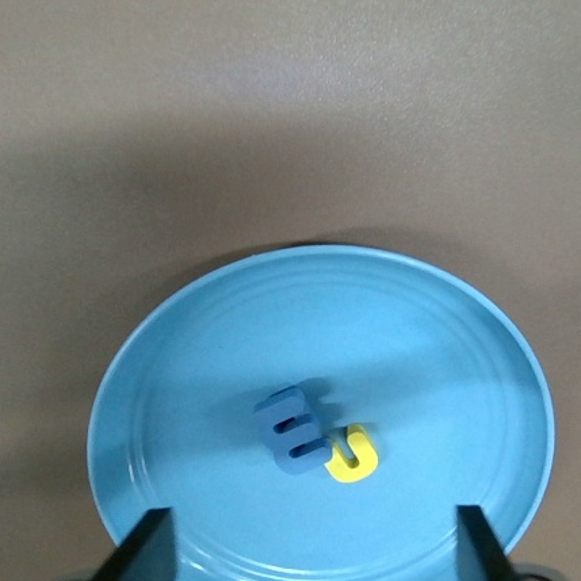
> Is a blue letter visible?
Yes
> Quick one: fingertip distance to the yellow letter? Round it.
roughly 8 centimetres
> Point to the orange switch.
I don't see the orange switch anywhere in the frame.
